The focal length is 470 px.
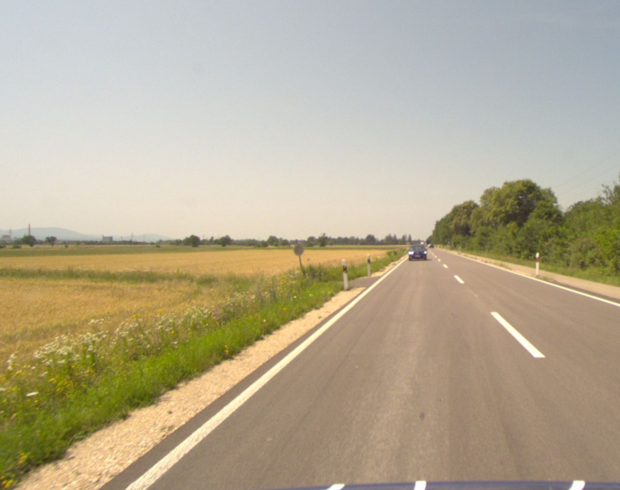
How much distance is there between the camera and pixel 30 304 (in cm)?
1621

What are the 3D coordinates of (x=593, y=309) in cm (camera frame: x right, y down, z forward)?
(713, 162, 1038)

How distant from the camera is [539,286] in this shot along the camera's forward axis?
54.8ft

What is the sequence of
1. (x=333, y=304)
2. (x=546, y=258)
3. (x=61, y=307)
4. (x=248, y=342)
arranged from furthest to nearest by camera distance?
1. (x=546, y=258)
2. (x=61, y=307)
3. (x=333, y=304)
4. (x=248, y=342)

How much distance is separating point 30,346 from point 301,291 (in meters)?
8.35

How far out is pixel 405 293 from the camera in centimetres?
1511

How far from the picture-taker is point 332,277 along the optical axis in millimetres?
23455

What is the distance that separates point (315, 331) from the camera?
31.5ft

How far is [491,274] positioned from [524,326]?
1573 centimetres

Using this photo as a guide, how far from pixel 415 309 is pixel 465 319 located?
2067 millimetres

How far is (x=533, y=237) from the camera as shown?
1495 inches

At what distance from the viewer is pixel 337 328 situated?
9.70 m

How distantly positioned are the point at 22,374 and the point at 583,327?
936cm

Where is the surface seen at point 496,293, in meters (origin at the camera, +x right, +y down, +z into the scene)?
(6.13, 1.59, 14.22)

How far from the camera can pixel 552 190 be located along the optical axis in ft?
179

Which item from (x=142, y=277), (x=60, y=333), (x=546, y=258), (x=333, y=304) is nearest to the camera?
(x=60, y=333)

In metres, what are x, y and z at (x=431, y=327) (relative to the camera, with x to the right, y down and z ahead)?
(2.48, 1.63, 8.91)

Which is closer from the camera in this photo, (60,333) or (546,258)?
(60,333)

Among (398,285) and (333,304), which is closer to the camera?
(333,304)

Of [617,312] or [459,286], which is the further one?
[459,286]

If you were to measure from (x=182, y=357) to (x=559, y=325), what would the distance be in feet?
22.4

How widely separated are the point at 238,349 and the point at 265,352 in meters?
0.55

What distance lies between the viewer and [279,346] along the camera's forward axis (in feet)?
28.2
